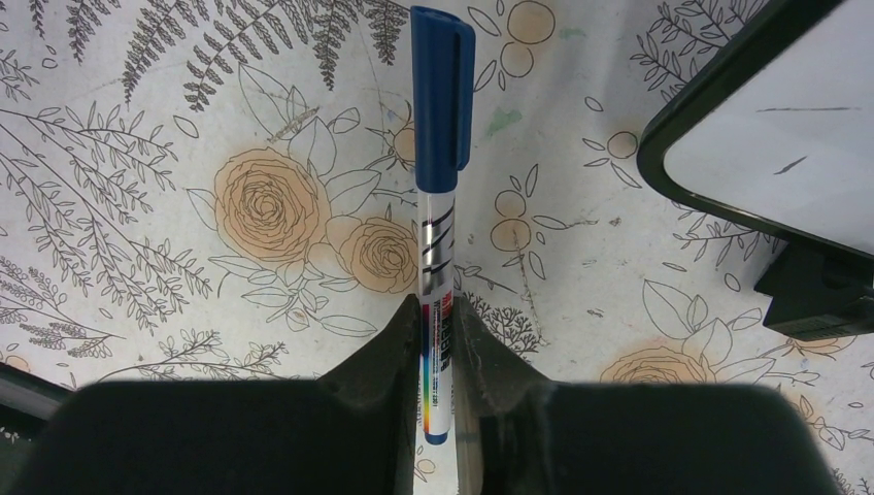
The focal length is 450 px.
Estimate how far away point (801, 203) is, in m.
0.096
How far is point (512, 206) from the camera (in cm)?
13.8
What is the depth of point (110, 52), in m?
0.135
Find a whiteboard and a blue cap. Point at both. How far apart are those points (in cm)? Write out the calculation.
Whiteboard: pixel (775, 157), depth ≈ 8.6 cm
Blue cap: pixel (444, 38), depth ≈ 9.1 cm
Difference across the image ≈ 6.9 cm
Depth difference = 9.1 - 8.6 = 0.5 cm
Total distance = sqrt(difference across the image^2 + depth difference^2) = sqrt(6.9^2 + 0.5^2) = 6.9 cm
